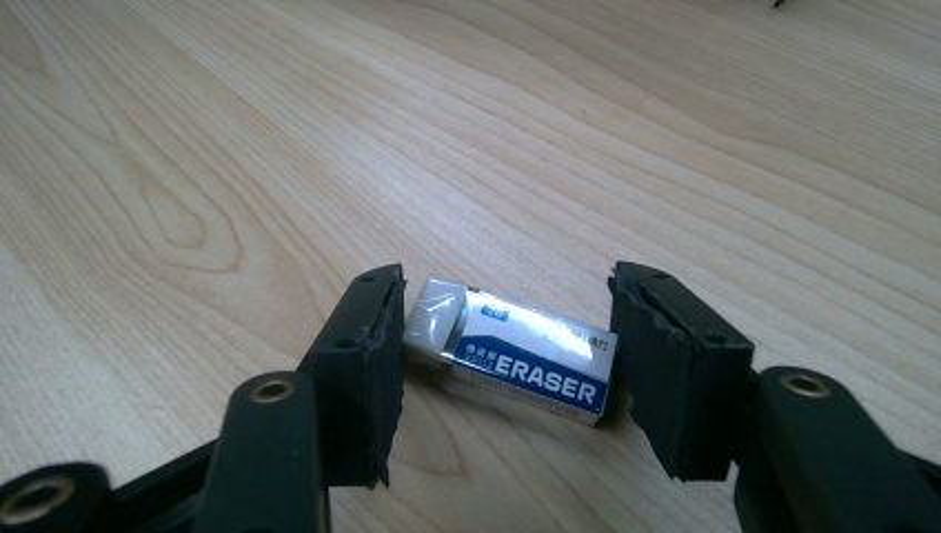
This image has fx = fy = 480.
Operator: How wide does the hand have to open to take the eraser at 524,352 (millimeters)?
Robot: 15
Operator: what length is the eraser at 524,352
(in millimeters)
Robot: 36
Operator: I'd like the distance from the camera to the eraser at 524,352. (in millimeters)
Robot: 82
